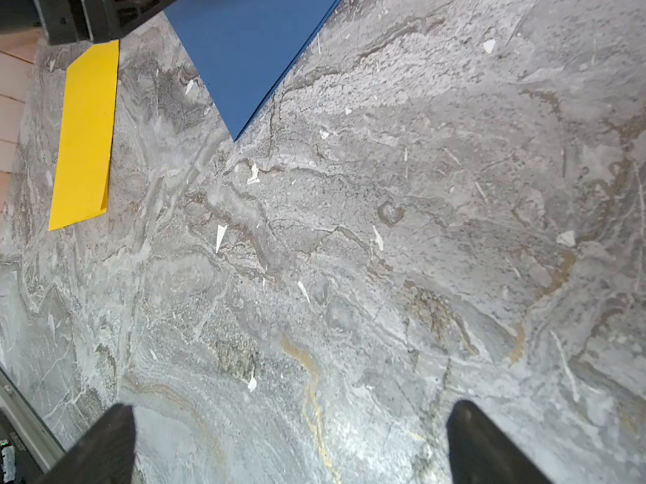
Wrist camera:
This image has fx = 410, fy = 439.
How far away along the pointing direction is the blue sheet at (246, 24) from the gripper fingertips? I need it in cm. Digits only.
27.5
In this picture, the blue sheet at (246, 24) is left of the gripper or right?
left
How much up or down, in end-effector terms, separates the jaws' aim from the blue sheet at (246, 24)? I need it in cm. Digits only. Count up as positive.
+5.7
